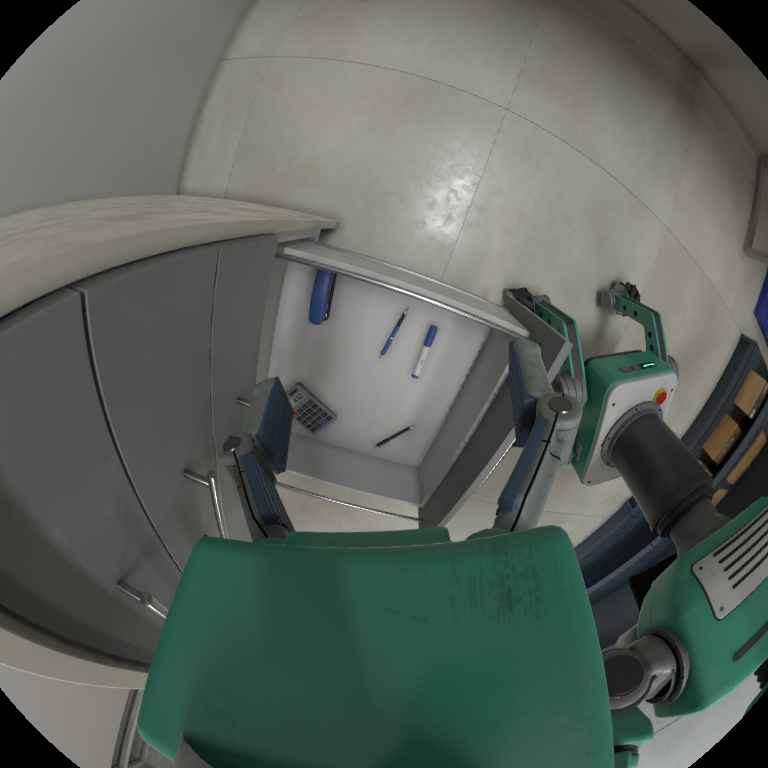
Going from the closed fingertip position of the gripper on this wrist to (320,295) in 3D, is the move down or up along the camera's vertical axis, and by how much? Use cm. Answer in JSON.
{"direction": "up", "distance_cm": 17.9}

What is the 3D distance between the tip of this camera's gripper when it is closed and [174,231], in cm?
19.0

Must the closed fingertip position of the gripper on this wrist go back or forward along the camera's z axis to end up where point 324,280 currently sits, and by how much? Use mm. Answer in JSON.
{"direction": "forward", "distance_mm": 430}

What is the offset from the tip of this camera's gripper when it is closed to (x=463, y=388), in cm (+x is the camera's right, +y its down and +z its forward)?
(19.5, 1.0, 59.4)

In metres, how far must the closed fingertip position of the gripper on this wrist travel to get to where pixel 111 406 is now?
0.179

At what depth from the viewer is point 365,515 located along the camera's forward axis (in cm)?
131.9

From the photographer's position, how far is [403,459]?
85.8 cm

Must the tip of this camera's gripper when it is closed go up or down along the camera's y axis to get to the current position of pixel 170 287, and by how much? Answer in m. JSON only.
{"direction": "up", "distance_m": 0.070}

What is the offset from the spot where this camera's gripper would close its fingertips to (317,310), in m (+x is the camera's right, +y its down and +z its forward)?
(-0.140, -0.152, 0.455)

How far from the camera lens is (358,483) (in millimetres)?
751

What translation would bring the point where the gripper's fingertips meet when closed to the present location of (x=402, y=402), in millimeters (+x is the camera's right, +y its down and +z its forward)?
(44, 47, 628)

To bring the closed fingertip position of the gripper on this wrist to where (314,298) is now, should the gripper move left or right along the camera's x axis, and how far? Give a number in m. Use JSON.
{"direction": "left", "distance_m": 0.145}

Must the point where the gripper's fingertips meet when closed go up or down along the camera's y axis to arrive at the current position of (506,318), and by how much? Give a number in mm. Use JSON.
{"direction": "up", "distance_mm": 125}

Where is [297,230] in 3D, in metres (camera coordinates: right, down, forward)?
(-0.147, -0.261, 0.441)

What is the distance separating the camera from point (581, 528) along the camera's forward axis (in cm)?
139.5

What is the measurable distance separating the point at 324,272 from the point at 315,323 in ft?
0.358

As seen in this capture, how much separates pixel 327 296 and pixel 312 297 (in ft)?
0.102

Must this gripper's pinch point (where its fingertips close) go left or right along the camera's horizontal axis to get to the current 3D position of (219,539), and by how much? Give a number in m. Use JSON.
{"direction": "left", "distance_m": 0.037}

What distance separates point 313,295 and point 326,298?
28 mm

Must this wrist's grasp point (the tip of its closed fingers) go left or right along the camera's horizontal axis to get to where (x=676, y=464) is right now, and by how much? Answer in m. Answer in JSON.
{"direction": "right", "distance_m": 0.536}
